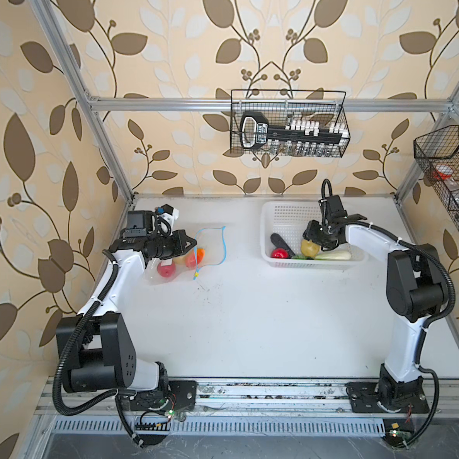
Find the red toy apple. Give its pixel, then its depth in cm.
(167, 271), 94.9 cm
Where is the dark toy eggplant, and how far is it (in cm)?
(278, 242), 102.6 cm
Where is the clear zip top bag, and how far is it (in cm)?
(210, 249), 107.0 cm
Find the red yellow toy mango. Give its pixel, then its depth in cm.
(195, 255), 84.7 cm
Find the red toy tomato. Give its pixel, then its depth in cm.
(279, 253), 97.0 cm
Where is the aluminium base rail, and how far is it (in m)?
(218, 406), 0.739 m
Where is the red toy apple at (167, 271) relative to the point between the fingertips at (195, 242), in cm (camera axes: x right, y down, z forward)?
-11.2, 10.1, 9.3
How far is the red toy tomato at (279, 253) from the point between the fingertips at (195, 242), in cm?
29.4
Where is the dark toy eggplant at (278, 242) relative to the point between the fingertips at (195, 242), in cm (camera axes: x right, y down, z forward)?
26.9, 1.0, 17.1
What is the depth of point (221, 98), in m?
0.92
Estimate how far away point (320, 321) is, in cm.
91.7
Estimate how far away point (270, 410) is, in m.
0.74
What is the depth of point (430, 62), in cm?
84.8
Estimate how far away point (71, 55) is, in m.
0.84
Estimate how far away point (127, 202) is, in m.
1.26
